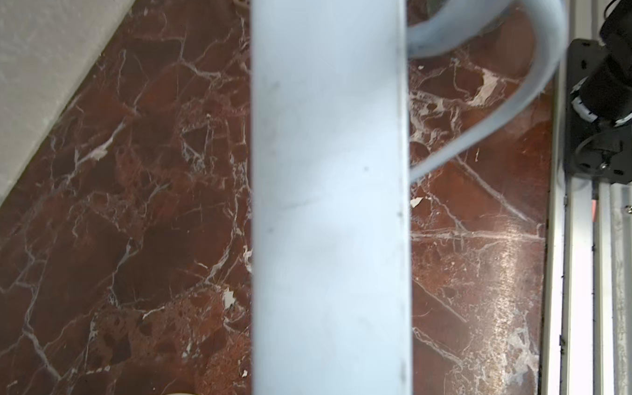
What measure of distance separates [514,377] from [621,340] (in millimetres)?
114

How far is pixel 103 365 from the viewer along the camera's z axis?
0.366m

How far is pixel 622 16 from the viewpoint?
0.281 metres

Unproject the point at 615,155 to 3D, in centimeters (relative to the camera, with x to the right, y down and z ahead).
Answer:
(35.8, -4.7, 35.2)

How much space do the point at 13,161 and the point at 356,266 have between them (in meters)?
0.647

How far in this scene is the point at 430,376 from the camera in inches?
12.21

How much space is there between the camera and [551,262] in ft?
1.094

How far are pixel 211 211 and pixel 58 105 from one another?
0.342m

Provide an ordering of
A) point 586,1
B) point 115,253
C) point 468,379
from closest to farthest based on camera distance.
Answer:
point 468,379
point 115,253
point 586,1

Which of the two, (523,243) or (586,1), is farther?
(586,1)

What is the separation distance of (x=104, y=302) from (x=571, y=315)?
52.9 cm

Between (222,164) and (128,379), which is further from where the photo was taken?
(222,164)

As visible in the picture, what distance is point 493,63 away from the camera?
1.435ft

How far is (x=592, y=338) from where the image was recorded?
302 millimetres

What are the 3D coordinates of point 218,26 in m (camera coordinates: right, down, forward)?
(-0.164, -0.271, 0.545)

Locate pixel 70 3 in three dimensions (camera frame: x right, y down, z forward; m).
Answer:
(-0.398, -0.296, 0.539)

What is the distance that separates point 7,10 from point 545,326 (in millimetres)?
782

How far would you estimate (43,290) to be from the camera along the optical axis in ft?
1.348

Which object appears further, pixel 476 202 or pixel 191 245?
pixel 191 245

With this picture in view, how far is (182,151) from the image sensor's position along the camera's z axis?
1.507 ft

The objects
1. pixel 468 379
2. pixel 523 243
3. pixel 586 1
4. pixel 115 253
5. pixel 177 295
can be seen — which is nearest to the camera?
pixel 468 379

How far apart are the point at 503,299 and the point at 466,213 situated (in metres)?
0.097

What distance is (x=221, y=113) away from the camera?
475 millimetres
